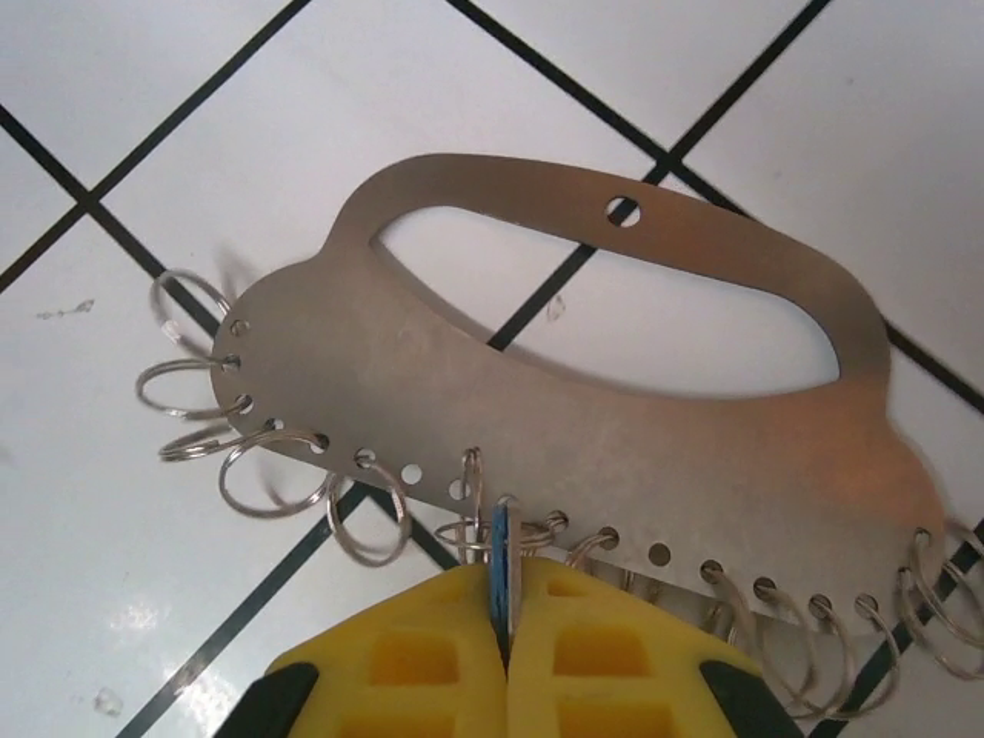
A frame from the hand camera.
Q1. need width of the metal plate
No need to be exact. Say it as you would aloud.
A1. Eight centimetres

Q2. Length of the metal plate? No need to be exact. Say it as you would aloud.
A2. Fourteen centimetres

